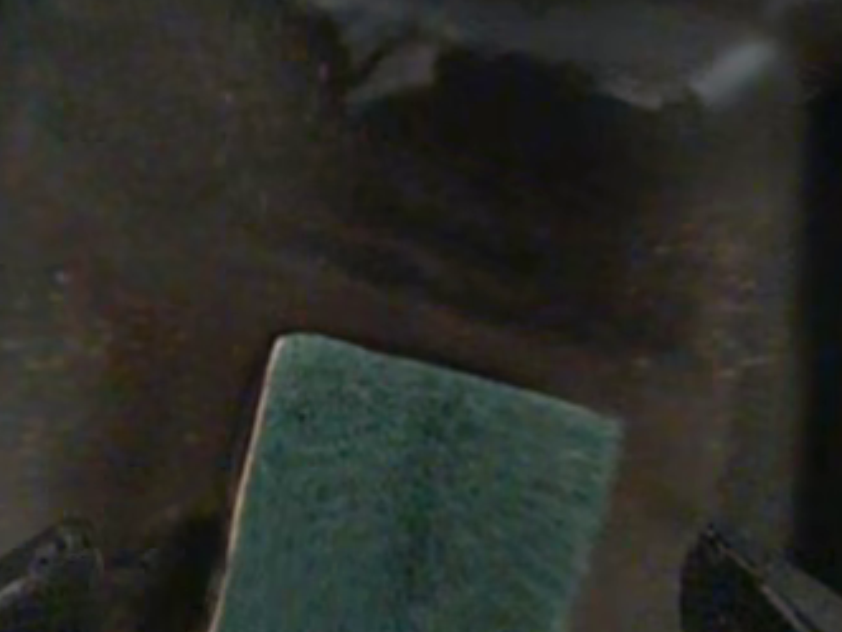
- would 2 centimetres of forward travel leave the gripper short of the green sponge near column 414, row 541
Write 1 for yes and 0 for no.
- 1
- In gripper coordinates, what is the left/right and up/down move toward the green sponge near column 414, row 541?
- right 0.4 centimetres and down 3.5 centimetres
